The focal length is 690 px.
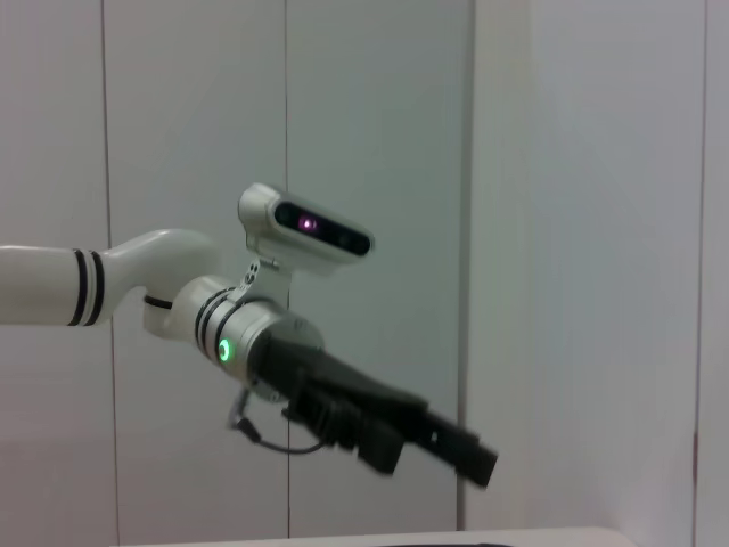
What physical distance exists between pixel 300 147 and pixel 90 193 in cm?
37.4

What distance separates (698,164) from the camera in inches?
23.12

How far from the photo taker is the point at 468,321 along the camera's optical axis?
125.0cm

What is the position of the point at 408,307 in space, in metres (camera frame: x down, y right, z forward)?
(0.058, 0.066, 1.258)

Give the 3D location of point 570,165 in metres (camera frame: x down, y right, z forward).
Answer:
(-0.129, 0.233, 0.816)

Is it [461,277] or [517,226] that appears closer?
[517,226]

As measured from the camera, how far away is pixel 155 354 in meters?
1.327

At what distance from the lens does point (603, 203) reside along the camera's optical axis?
74.8cm

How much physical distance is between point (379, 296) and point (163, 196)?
42.1 cm

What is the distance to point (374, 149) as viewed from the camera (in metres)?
1.209

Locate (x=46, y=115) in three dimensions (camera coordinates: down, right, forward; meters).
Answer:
(-0.272, -0.555, 1.186)

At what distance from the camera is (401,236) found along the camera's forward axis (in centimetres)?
123.6

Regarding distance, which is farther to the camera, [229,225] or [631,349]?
[229,225]

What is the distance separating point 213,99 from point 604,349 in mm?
774

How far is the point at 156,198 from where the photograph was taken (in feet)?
3.986

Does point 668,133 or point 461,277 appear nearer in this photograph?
point 668,133

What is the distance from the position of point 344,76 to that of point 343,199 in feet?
0.688

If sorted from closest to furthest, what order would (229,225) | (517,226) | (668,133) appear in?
(668,133), (517,226), (229,225)

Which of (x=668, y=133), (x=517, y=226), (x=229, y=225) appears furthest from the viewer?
(x=229, y=225)

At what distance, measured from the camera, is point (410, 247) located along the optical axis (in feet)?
4.067

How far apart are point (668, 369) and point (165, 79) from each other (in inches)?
36.24

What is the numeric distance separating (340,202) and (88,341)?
0.551 meters

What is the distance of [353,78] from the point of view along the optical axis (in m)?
1.187
